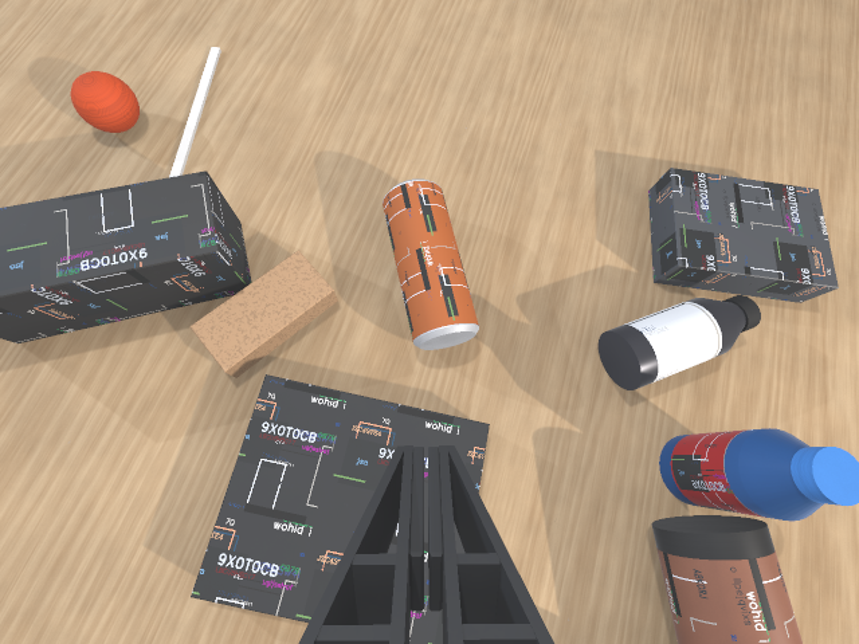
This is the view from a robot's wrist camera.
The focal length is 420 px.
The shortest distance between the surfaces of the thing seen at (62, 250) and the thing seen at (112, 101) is 10.7 centimeters.
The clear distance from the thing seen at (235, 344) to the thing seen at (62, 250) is 0.7 centimeters.
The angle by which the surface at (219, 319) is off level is 0 degrees.
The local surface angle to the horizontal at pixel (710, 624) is 54 degrees.
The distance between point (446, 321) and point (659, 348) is 16.1 centimeters.
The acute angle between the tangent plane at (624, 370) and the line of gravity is 0 degrees.
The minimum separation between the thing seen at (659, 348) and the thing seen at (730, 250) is 1.5 centimeters.
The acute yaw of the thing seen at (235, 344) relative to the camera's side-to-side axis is 42 degrees.
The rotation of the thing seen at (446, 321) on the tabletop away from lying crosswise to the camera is 77 degrees.
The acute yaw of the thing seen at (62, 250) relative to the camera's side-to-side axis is 16 degrees.
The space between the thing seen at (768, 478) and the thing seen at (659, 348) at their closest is 4.7 centimeters.
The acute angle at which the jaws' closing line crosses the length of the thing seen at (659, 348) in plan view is 21 degrees.
